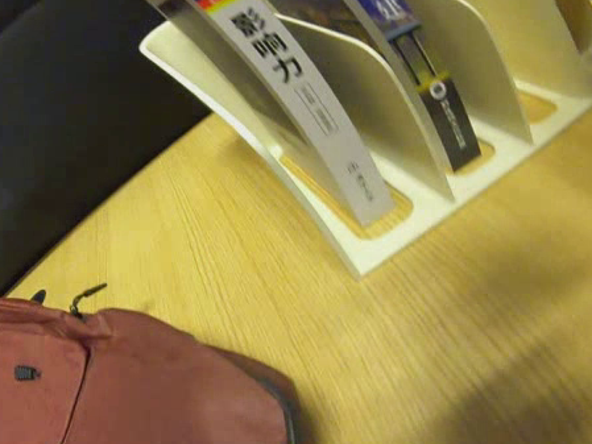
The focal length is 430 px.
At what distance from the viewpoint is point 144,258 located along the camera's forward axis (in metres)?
0.443

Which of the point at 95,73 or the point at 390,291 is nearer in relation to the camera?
the point at 390,291

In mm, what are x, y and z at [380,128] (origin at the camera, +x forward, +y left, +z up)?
(306, -66, 80)

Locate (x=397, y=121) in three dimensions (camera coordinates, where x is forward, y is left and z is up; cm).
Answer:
(26.9, -7.0, 7.6)

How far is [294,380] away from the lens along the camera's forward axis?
25.9 centimetres

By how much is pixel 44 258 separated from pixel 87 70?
0.362 metres

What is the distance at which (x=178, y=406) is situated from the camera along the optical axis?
213 mm

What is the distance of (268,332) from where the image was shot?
295 millimetres

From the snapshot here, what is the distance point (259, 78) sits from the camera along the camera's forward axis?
0.244 metres

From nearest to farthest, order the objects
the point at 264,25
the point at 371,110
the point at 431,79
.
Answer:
the point at 264,25 < the point at 431,79 < the point at 371,110

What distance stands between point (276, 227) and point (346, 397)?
186 millimetres

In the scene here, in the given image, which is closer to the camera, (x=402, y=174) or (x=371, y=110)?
(x=371, y=110)

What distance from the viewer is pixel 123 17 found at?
1.506 ft

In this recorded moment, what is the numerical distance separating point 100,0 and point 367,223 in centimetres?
43.9

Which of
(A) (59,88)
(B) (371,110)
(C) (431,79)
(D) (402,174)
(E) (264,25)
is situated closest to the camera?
(E) (264,25)

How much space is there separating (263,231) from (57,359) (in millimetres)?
221

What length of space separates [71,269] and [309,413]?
42.9cm

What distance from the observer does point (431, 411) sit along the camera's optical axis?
209 millimetres

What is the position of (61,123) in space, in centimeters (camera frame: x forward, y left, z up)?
(50.4, 30.4, 17.1)

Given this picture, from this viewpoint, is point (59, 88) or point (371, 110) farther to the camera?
point (59, 88)

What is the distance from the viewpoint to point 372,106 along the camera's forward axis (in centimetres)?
28.3

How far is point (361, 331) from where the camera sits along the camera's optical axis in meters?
0.266

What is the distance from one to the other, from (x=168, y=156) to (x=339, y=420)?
489 millimetres
